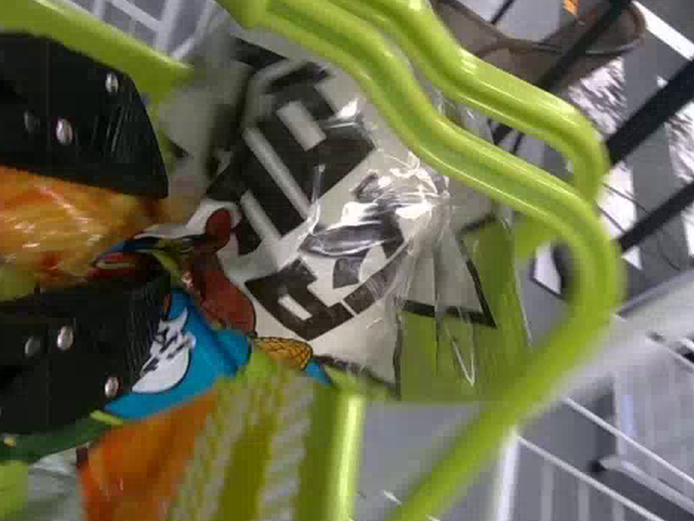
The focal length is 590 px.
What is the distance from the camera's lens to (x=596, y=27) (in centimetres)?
107.5

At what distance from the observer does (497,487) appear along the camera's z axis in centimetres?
29.1

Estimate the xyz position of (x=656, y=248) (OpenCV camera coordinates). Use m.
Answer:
(1.314, -0.050, 2.432)

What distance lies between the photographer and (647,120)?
5.802 feet

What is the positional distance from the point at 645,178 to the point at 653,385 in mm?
1353

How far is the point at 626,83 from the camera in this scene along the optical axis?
333.5 centimetres

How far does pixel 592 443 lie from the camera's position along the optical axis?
164.3 cm

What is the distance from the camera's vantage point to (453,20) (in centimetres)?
161.0

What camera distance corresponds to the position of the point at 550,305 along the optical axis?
6.438 ft

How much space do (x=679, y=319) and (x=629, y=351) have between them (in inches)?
1.07

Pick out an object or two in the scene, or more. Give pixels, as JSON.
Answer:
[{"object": "white bag", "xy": [331, 198]}, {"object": "orange bag", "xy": [49, 220]}]

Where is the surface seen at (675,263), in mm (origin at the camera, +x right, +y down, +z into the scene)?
(1401, 13, 2438)

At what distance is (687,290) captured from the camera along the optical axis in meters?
0.239
